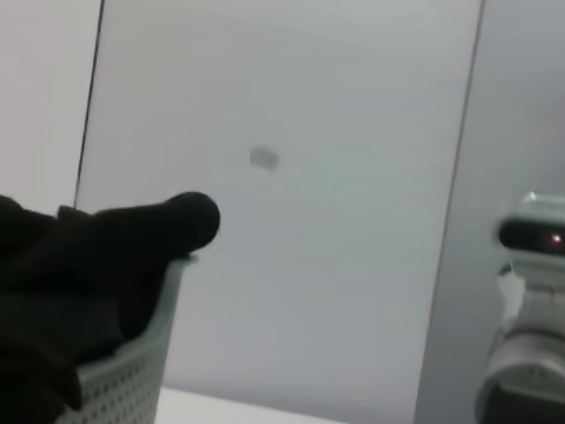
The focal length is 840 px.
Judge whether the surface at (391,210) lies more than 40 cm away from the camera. yes
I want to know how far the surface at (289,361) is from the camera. 87.5 cm
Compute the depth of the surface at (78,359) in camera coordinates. 32.6 cm
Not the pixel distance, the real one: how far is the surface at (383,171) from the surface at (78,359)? 57.4 cm
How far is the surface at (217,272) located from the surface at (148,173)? 12.5 cm
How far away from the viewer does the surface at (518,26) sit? 93.8 cm
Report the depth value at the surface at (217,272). 87.7 cm
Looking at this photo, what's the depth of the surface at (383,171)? 86.2 cm
